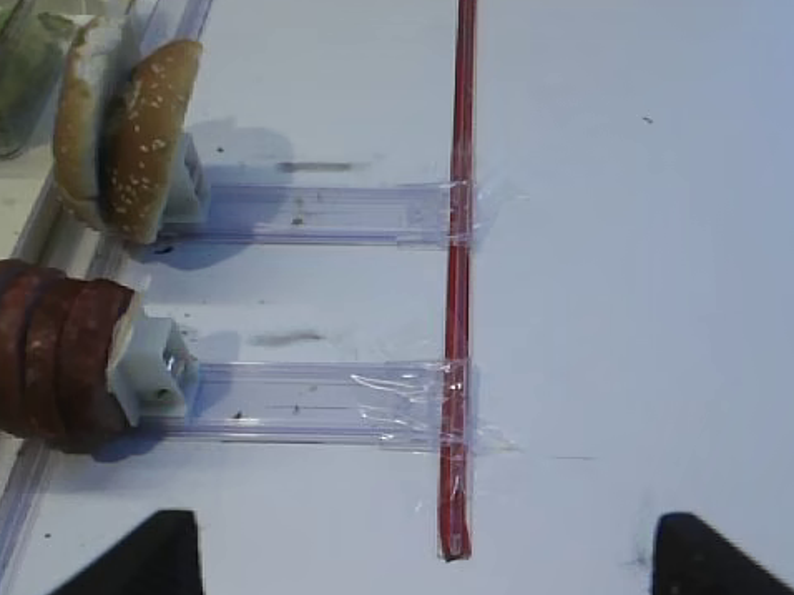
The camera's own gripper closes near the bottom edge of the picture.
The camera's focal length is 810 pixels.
(1) Along the gripper's axis, how far is the meat patties seen at x=32, y=356 ahead of the jaws? Use a full sentence.
Solution: Counting only the direction the gripper points, the meat patties seen at x=32, y=356 are ahead of the jaw tips by 15.0cm.
(2) sideways move needed to align with the meat patties seen at x=32, y=356? Use a full sentence.
Solution: The left/right displacement of the meat patties seen at x=32, y=356 relative to the tool tip is 12.9cm to the left.
